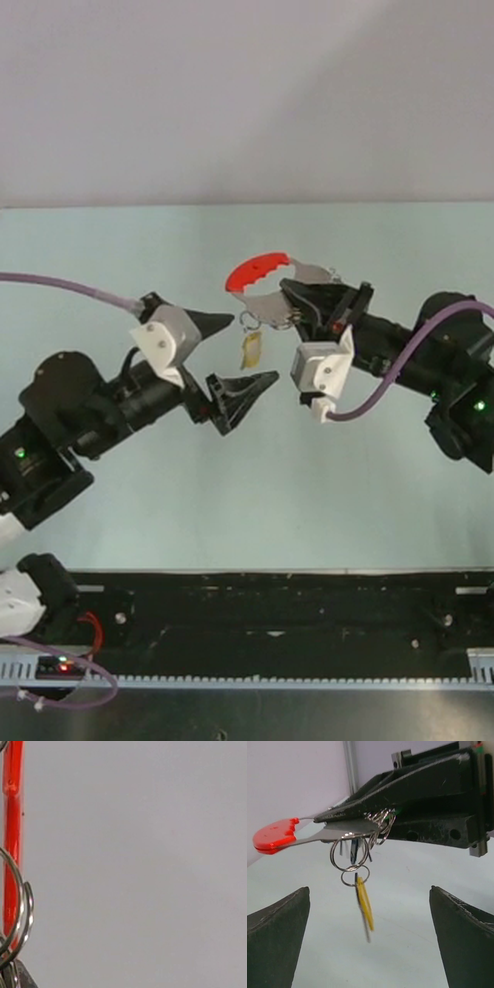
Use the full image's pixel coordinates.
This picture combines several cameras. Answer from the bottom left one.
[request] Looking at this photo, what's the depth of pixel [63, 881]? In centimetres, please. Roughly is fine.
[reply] 66 cm from the camera.
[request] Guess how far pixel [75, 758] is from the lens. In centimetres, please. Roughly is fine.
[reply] Approximately 72 cm.
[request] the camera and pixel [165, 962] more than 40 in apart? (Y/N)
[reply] N
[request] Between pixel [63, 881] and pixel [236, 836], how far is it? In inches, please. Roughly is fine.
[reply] Straight line: 9 in.
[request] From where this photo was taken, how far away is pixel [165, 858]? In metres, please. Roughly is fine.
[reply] The camera is 0.66 m from pixel [165, 858].
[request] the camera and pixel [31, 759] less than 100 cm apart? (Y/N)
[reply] Y
